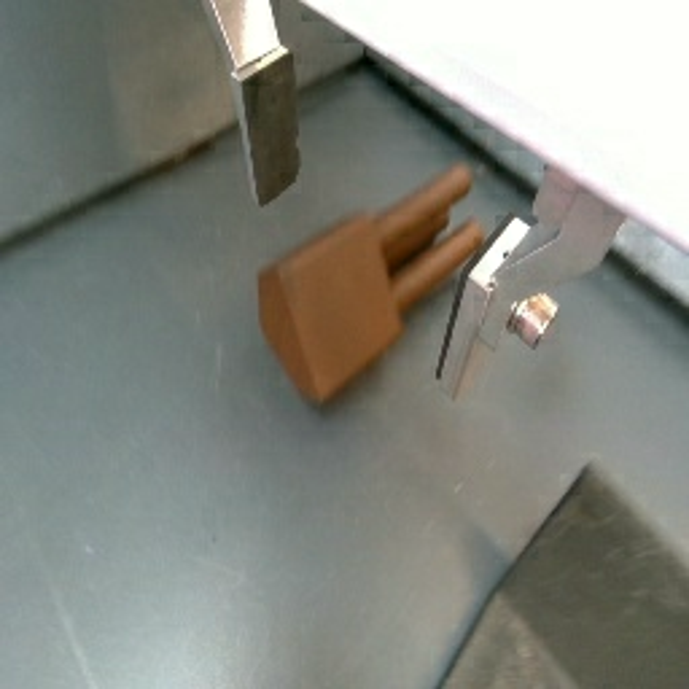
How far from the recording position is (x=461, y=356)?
0.123 meters

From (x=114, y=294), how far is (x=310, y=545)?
11.6 centimetres

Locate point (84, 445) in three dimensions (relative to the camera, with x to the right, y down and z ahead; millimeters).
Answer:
(-89, 27, 148)

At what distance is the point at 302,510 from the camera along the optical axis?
0.475 ft

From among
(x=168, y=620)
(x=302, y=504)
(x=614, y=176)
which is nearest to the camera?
(x=614, y=176)

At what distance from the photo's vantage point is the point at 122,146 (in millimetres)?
199

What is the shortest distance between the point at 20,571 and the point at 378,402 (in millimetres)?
125

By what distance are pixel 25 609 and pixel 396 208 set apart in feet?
0.529

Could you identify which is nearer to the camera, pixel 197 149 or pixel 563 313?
pixel 563 313

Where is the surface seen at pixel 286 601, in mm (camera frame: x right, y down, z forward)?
(-16, 61, 131)

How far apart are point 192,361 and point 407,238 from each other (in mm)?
95

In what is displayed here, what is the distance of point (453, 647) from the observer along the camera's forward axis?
130mm

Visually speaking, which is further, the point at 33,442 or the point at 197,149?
the point at 197,149

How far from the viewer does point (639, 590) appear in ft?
0.374

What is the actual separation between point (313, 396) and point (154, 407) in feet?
0.198

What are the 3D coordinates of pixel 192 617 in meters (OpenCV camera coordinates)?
(-0.044, 0.062, 0.127)

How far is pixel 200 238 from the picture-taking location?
0.199 metres

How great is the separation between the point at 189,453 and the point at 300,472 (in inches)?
1.57

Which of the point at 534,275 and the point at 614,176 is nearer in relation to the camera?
the point at 614,176

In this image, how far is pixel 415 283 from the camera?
0.173 meters

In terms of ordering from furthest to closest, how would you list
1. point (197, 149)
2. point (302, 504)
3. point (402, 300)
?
point (197, 149) > point (402, 300) > point (302, 504)

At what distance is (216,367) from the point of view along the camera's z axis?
167 mm

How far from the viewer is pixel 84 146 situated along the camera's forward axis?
191mm
